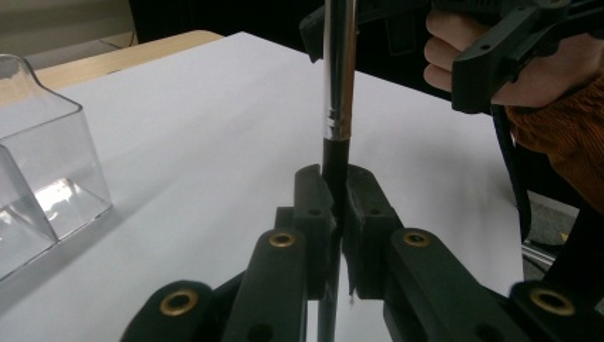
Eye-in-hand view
Prompt: how far away is the point at (527, 80) from the camera in this shot
[A] 12.2cm
[B] 20.4cm
[C] 7.2cm
[D] 4.3cm
Response: B

Prompt: Report the depth value at the point at (221, 89).
[A] 85.6cm
[B] 40.7cm
Response: B

Prompt: Work out how far the point at (133, 120) is from the point at (221, 89).
[A] 3.0cm
[B] 12.2cm
[C] 6.1cm
Response: B

Prompt: how much further back is the point at (133, 120) compared to the point at (423, 237)
[A] 8.8cm
[B] 25.5cm
[C] 5.1cm
[D] 14.9cm
Response: B

Prompt: Estimate the distance from the camera to the point at (17, 84).
[A] 19.0cm
[B] 10.9cm
Response: A

